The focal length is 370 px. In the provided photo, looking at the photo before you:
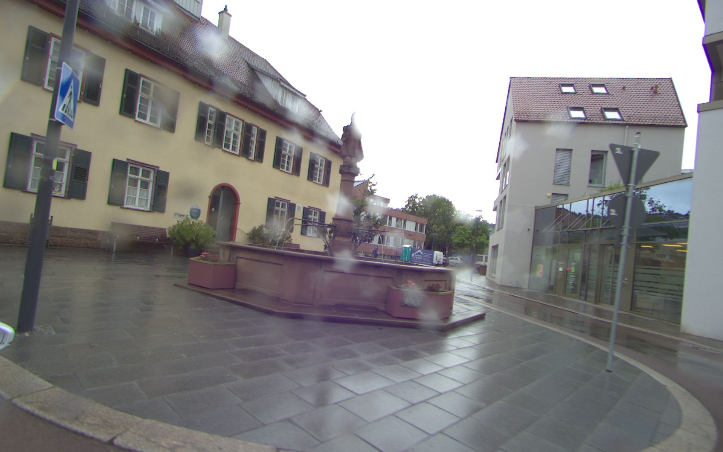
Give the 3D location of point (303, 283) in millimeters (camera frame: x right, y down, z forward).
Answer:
(-1119, 851, 7000)

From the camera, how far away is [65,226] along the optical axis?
11727mm

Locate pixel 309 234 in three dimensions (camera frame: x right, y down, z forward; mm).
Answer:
(-3177, -68, 21941)

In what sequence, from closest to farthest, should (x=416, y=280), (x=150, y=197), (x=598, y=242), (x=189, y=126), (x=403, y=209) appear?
(x=416, y=280)
(x=150, y=197)
(x=189, y=126)
(x=598, y=242)
(x=403, y=209)

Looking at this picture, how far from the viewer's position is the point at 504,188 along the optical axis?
30190 millimetres

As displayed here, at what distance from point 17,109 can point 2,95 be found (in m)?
0.43

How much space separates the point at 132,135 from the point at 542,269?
22357 millimetres

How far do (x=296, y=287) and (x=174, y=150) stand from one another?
422 inches

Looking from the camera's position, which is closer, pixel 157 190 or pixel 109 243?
pixel 109 243

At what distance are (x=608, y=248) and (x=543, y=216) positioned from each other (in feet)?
21.0

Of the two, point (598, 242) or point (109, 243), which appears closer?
point (109, 243)

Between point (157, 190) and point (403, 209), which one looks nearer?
point (157, 190)

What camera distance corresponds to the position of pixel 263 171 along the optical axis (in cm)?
1856

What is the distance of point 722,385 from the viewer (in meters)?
11.2

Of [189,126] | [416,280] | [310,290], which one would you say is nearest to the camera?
[310,290]

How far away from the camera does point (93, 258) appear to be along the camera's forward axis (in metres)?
12.5

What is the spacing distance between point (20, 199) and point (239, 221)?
7900mm

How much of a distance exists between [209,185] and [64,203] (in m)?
5.25

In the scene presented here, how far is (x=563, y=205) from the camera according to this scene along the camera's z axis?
21.4 meters

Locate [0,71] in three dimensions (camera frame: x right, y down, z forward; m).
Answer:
(-10.12, -4.42, 10.37)

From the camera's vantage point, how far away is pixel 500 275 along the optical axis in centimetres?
2548

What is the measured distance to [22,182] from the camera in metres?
10.9

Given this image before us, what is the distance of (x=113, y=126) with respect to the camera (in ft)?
42.1
